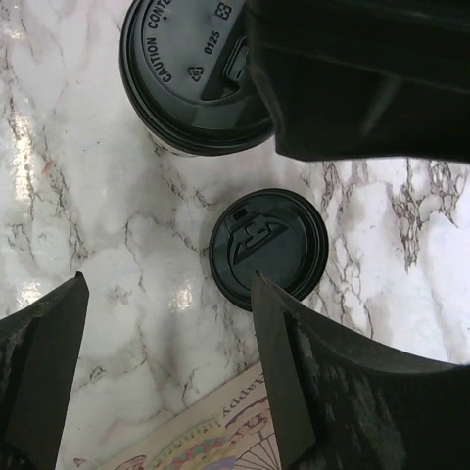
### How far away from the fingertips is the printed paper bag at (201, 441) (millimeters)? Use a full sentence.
Measured at the fingertips, my distance to the printed paper bag at (201, 441) is 208 millimeters.

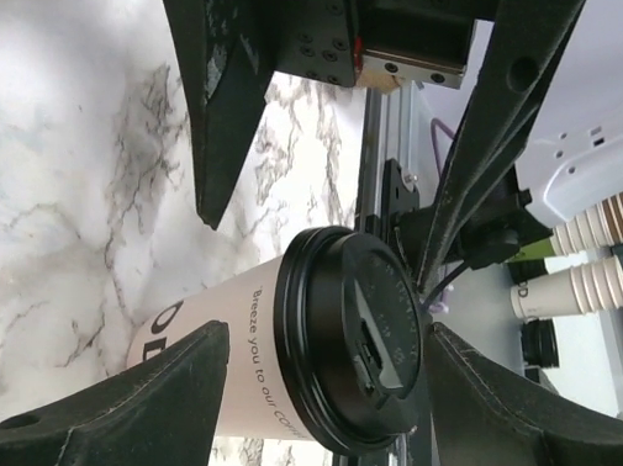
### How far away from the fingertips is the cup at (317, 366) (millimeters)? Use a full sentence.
Measured at the fingertips, my distance to the cup at (317, 366) is 18 millimeters.

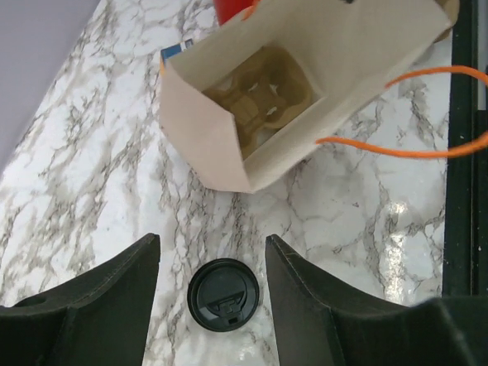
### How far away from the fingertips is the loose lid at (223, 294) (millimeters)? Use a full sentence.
Measured at the fingertips, my distance to the loose lid at (223, 294) is 286 millimeters.

